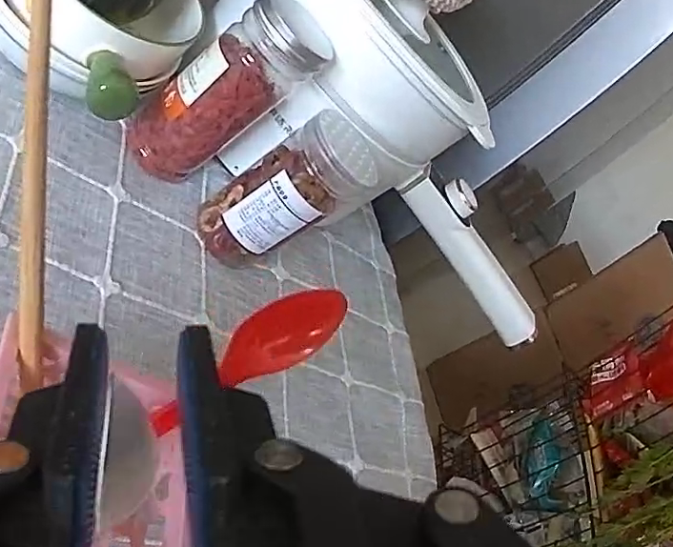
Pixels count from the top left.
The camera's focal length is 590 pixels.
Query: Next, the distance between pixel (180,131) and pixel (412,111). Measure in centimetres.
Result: Just about 16.0 cm.
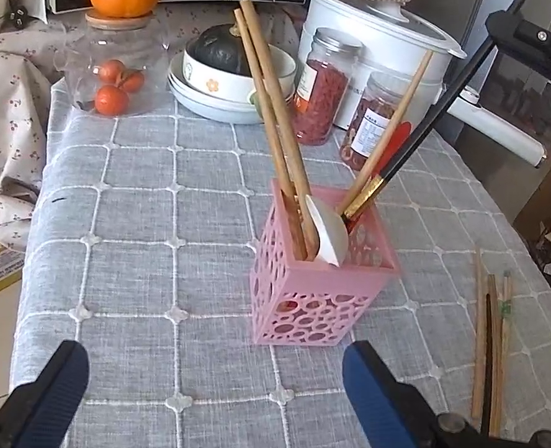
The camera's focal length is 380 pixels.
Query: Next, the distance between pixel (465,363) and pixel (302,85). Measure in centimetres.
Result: Just about 35.5 cm.
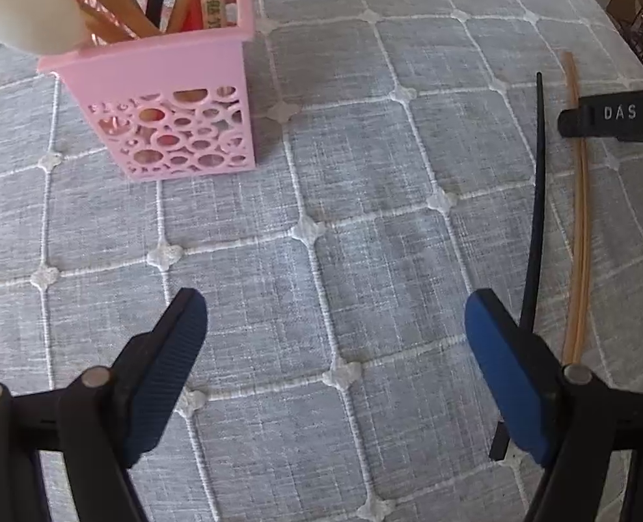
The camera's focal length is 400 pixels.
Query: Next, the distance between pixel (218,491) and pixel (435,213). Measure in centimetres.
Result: Just about 17.4 cm.
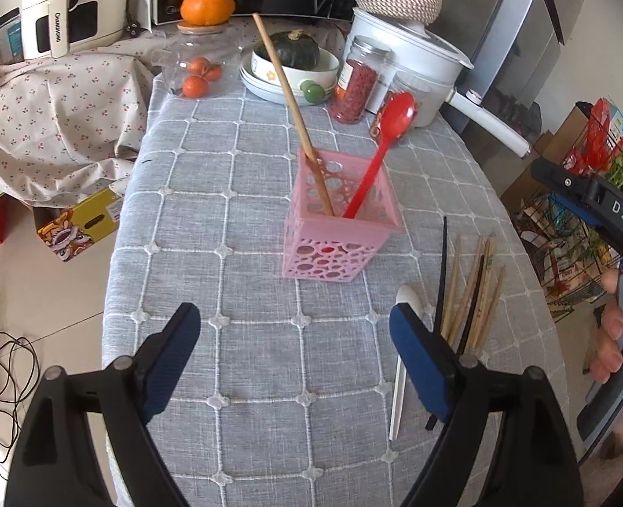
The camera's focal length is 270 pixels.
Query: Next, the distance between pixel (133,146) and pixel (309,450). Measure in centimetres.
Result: Just about 57.9 cm.
